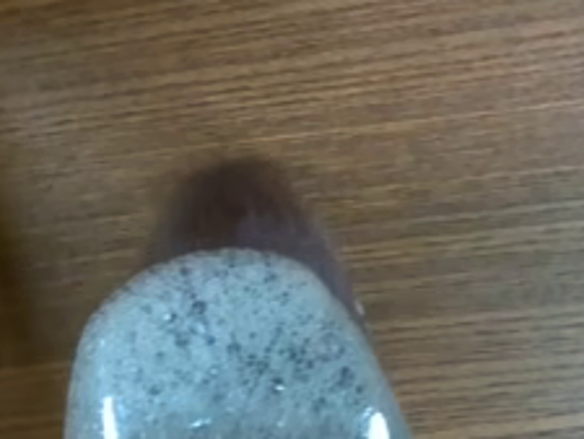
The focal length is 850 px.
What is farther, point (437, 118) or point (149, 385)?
point (437, 118)

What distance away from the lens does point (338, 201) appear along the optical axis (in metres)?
0.199

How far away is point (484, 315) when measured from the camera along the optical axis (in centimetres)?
20.5

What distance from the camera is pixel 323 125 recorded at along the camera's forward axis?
0.643 feet

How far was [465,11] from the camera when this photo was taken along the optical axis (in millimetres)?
192

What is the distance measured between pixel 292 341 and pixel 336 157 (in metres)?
0.101

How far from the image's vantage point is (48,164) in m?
0.196

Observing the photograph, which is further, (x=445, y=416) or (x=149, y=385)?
(x=445, y=416)

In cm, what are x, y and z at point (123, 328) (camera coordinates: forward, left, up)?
(10.2, 2.1, -1.3)

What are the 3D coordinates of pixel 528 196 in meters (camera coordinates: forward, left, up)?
(0.200, -0.055, 0.005)

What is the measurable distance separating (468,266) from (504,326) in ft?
0.058

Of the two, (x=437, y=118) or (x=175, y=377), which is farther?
(x=437, y=118)

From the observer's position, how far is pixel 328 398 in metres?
0.096

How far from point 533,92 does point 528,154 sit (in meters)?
0.014

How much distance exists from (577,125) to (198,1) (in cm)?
9.2

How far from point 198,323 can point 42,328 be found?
115 mm

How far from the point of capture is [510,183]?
7.86 inches

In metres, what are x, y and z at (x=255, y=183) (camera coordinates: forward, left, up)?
(0.198, 0.009, 0.008)

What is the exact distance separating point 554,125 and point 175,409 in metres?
0.134

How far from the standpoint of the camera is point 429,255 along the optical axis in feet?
0.664

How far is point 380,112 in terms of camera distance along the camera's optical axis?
0.196m
